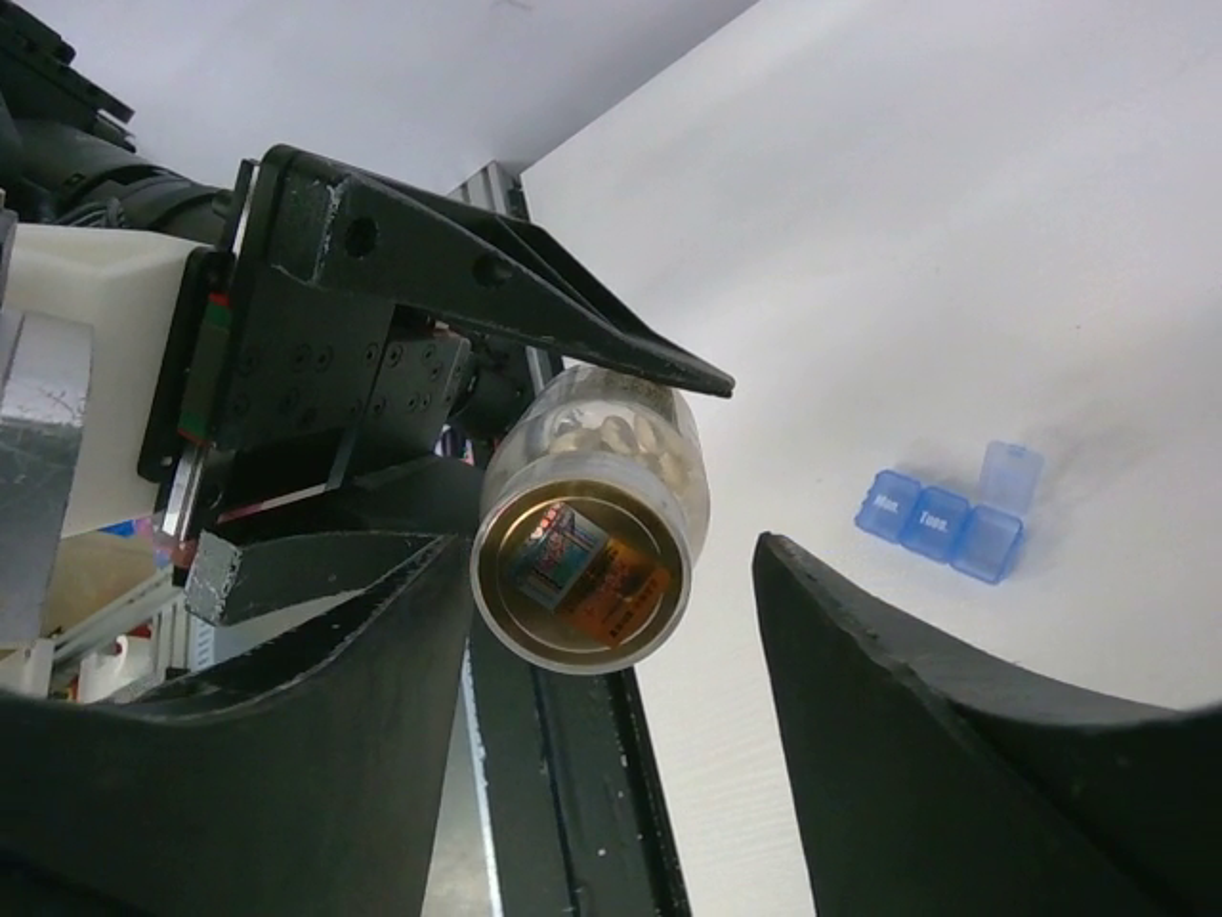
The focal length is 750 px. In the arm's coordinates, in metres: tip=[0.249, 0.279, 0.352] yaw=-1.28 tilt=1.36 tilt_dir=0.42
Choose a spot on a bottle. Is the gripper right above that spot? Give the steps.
Bottle: at (594, 516)
Spot straight below the gripper: (611, 540)
Offset right in the image ≈ 0.007 m, ignoring height (the point only appears left of the landing spot because of the viewpoint)
Offset up in the image ≈ -0.001 m
Image right, in the arm's axes = (cos(yaw), sin(yaw)) = (cos(-1.28), sin(-1.28)) = (0.287, -0.958)
Image up, in the arm's axes = (-sin(yaw), cos(yaw)) = (0.958, 0.287)
Move = offset right · image right + offset up · image up = 0.007 · (0.287, -0.958) + (-0.001) · (0.958, 0.287) = (0.001, -0.007) m
Goal = tip + move = (0.249, 0.279) + (0.001, -0.007) = (0.250, 0.272) m
Length of the move = √(0.001² + (-0.007)²) = 0.007 m
Lined up (within 0.02 m)? 0.007 < 0.02, so yes
